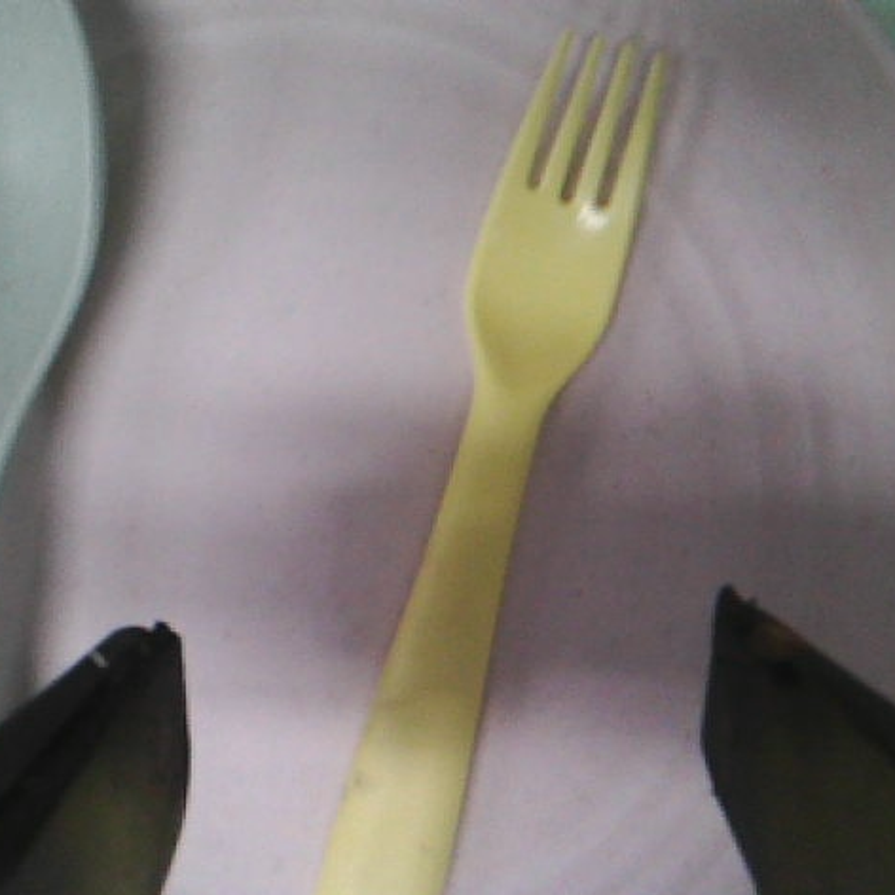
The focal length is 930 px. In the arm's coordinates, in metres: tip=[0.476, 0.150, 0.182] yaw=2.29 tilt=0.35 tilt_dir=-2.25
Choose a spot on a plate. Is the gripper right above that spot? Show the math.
Plate: pixel (789, 425)
Spot straight below the gripper: (460, 611)
Error right in the picture: about 0.059 m
Error up in the picture: about 0.031 m
Picture right, in the arm's axes = (cos(yaw), sin(yaw)) = (cos(2.29), sin(2.29)) = (-0.659, 0.752)
Picture up, in the arm's axes = (-sin(yaw), cos(yaw)) = (-0.752, -0.659)
Move = error right * picture right + error up * picture up = 0.059 * (-0.659, 0.752) + 0.031 * (-0.752, -0.659) = (-0.062, 0.024) m
Target = tip + move = (0.476, 0.150) + (-0.062, 0.024) = (0.414, 0.174) m
Distance to move = sqrt((-0.062)^2 + 0.024^2) = 0.066 m
Lined up (within 0.02 m)? 0.066 >= 0.02, so no
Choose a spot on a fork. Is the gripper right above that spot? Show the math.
Fork: pixel (552, 251)
Spot straight below the gripper: (460, 611)
Error right in the picture: about 0.018 m
Error up in the picture: about 0.063 m
Picture right, in the arm's axes = (cos(yaw), sin(yaw)) = (cos(2.29), sin(2.29)) = (-0.659, 0.752)
Picture up, in the arm's axes = (-sin(yaw), cos(yaw)) = (-0.752, -0.659)
Move = error right * picture right + error up * picture up = 0.018 * (-0.659, 0.752) + 0.063 * (-0.752, -0.659) = (-0.059, -0.028) m
Target = tip + move = (0.476, 0.150) + (-0.059, -0.028) = (0.417, 0.122) m
Distance to move = sqrt((-0.059)^2 + (-0.028)^2) = 0.065 m
Lined up (within 0.02 m)? 0.065 >= 0.02, so no
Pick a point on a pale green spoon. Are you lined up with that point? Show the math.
Pale green spoon: pixel (18, 112)
Spot straight below the gripper: (460, 611)
Error right in the picture: about -0.077 m
Error up in the picture: about 0.091 m
Picture right, in the arm's axes = (cos(yaw), sin(yaw)) = (cos(2.29), sin(2.29)) = (-0.659, 0.752)
Picture up, in the arm's axes = (-sin(yaw), cos(yaw)) = (-0.752, -0.659)
Move = error right * picture right + error up * picture up = -0.077 * (-0.659, 0.752) + 0.091 * (-0.752, -0.659) = (-0.018, -0.118) m
Target = tip + move = (0.476, 0.150) + (-0.018, -0.118) = (0.458, 0.032) m
Distance to move = sqrt((-0.018)^2 + (-0.118)^2) = 0.119 m
Lined up (within 0.02 m)? 0.119 >= 0.02, so no
